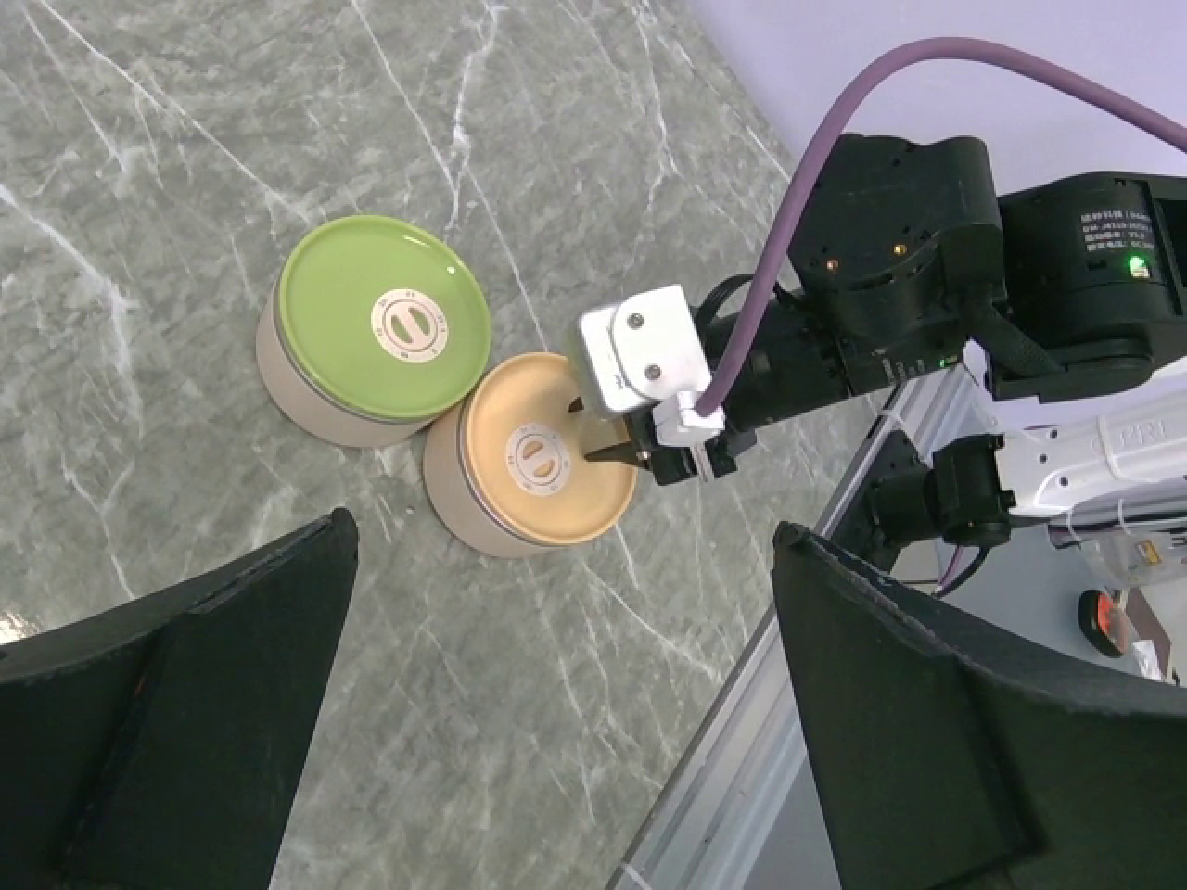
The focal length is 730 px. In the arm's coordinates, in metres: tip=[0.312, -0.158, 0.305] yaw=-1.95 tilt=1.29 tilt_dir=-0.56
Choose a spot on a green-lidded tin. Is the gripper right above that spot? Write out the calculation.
Green-lidded tin: at (386, 317)
Where the gripper would land: (282, 643)
Gap right in the image ≈ 0.014 m
Gap up in the image ≈ 0.165 m
Image right, in the arm's axes = (cos(yaw), sin(yaw)) = (cos(-1.95), sin(-1.95)) = (-0.370, -0.929)
Image up, in the arm's axes = (-sin(yaw), cos(yaw)) = (0.929, -0.370)
Move = gap right * image right + gap up * image up = 0.014 * (-0.370, -0.929) + 0.165 * (0.929, -0.370) = (0.148, -0.074) m
Target = tip + move = (0.312, -0.158) + (0.148, -0.074) = (0.460, -0.232) m
Distance to move = sqrt(0.148^2 + (-0.074)^2) = 0.165 m
Lined up (within 0.02 m)? 0.165 >= 0.02, so no
